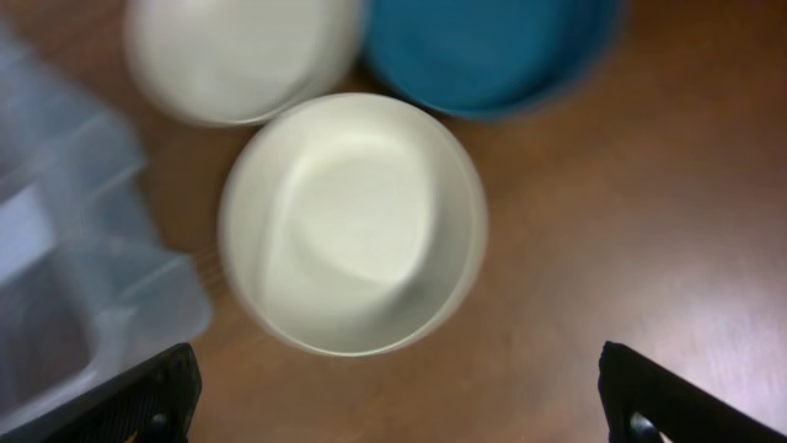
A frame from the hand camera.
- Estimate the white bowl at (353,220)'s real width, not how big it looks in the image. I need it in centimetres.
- I'd put it at 22.8 cm.
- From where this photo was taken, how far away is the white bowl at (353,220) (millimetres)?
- Somewhere near 358 mm.
